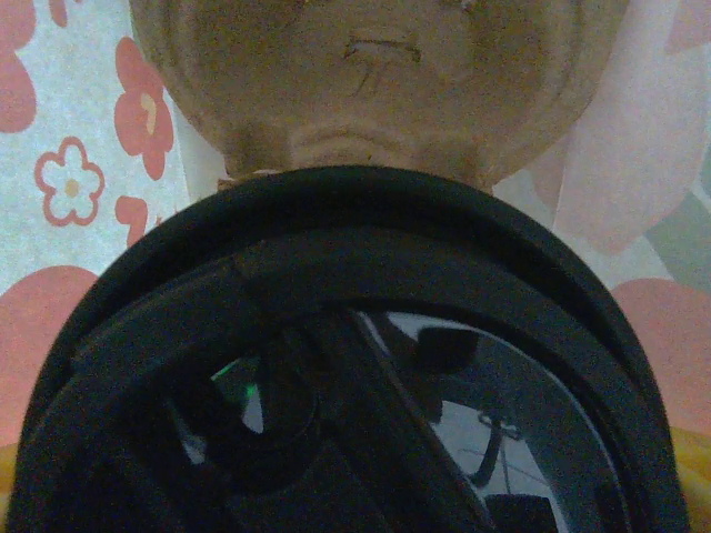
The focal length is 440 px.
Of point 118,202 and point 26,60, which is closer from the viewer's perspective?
point 26,60

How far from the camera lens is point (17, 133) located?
14.8cm

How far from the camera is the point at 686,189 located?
0.571 ft

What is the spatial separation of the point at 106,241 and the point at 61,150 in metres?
0.037

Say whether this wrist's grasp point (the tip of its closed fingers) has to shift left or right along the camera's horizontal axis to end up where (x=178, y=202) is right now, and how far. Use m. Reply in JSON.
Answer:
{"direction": "left", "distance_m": 0.069}

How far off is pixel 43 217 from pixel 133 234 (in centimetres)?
3.3

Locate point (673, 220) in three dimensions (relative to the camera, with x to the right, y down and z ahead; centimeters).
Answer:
(13.4, -2.0, 18.1)

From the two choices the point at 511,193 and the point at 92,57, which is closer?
the point at 92,57

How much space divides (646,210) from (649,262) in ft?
0.088

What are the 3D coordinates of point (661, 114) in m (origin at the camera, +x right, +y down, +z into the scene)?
(0.112, -0.056, 0.158)

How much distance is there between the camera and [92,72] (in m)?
0.139

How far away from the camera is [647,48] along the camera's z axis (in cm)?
14.5

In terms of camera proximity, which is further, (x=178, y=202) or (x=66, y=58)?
(x=178, y=202)

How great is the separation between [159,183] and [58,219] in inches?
1.71

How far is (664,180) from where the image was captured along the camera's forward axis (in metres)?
0.171

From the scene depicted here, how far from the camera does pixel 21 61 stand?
0.447 feet

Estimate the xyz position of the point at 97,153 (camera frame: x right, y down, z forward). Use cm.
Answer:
(-9.2, -4.0, 15.3)

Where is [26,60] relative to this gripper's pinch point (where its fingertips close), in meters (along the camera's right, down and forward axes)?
(-0.106, -0.101, 0.043)

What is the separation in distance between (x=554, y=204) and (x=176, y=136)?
147mm

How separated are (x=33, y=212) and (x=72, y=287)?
34mm

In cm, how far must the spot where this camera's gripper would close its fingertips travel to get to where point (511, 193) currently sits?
11.7

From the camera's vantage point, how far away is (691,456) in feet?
0.231

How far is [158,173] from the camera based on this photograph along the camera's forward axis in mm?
158

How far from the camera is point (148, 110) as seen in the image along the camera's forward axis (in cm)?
14.6
